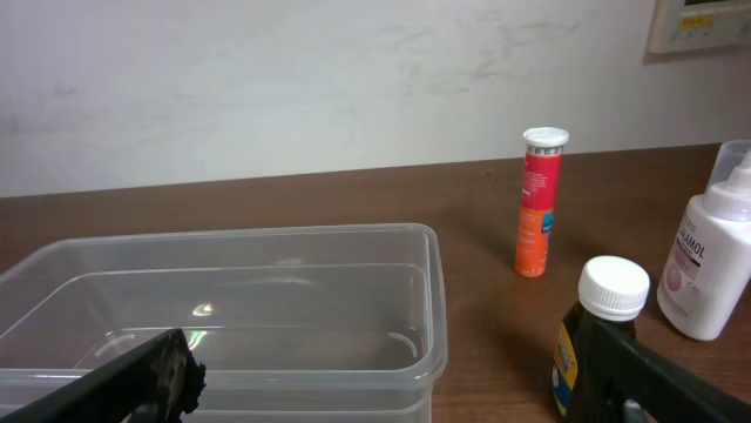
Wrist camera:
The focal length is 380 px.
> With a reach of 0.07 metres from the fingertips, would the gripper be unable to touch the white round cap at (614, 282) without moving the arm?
yep
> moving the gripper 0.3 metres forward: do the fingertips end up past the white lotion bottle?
yep
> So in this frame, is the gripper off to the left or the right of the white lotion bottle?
left
